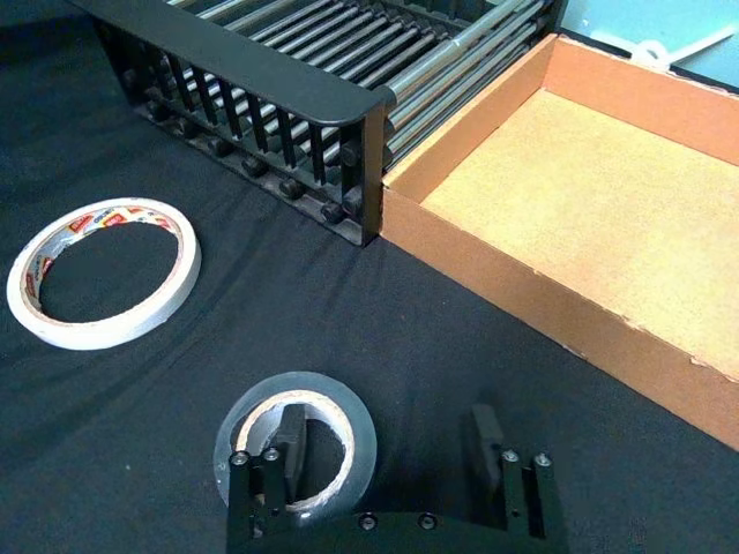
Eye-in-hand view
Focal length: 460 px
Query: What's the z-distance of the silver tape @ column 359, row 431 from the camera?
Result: Close to 176 mm.
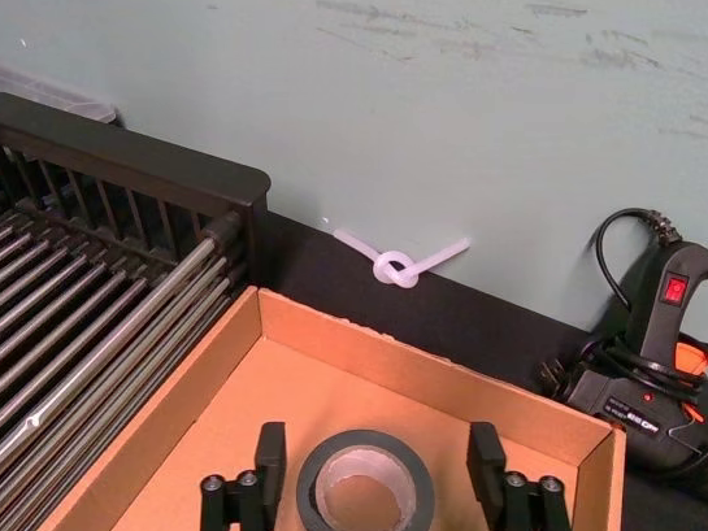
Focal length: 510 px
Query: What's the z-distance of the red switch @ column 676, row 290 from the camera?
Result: Close to 240 mm.
